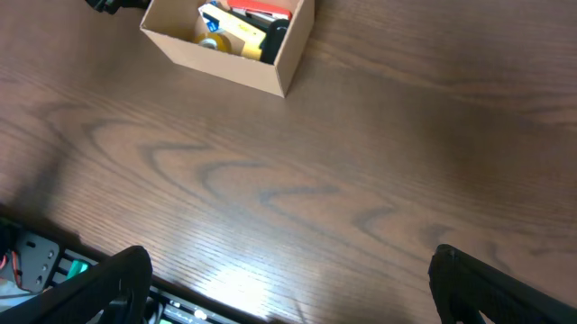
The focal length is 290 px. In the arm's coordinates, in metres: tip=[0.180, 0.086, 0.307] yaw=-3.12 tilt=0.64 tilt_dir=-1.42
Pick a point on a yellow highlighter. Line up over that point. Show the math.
Yellow highlighter: at (231, 23)
Where the gripper would land: (308, 231)
Gap right in the picture ≈ -0.112 m
Gap up in the picture ≈ 0.302 m
Picture right, in the arm's axes = (cos(yaw), sin(yaw)) = (cos(-3.12), sin(-3.12)) = (-1.000, -0.022)
Picture up, in the arm's axes = (-sin(yaw), cos(yaw)) = (0.022, -1.000)
Move = gap right × picture right + gap up × picture up = -0.112 × (-1.000, -0.022) + 0.302 × (0.022, -1.000) = (0.119, -0.300) m
New position = tip + move = (0.180, 0.086) + (0.119, -0.300) = (0.299, -0.214) m
Distance to move = √(0.119² + (-0.300)²) = 0.323 m
Lined up before moving (within 0.02 m)? 0.323 ≥ 0.02, so no
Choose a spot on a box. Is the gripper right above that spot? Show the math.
Box: at (173, 25)
Where the gripper would land: (308, 231)
Gap right in the picture ≈ -0.196 m
Gap up in the picture ≈ 0.295 m
Picture right, in the arm's axes = (cos(yaw), sin(yaw)) = (cos(-3.12), sin(-3.12)) = (-1.000, -0.022)
Picture up, in the arm's axes = (-sin(yaw), cos(yaw)) = (0.022, -1.000)
Move = gap right × picture right + gap up × picture up = -0.196 × (-1.000, -0.022) + 0.295 × (0.022, -1.000) = (0.202, -0.291) m
New position = tip + move = (0.180, 0.086) + (0.202, -0.291) = (0.382, -0.205) m
Distance to move = √(0.202² + (-0.291)²) = 0.354 m
Lined up (within 0.02 m)? 0.354 ≥ 0.02, so no
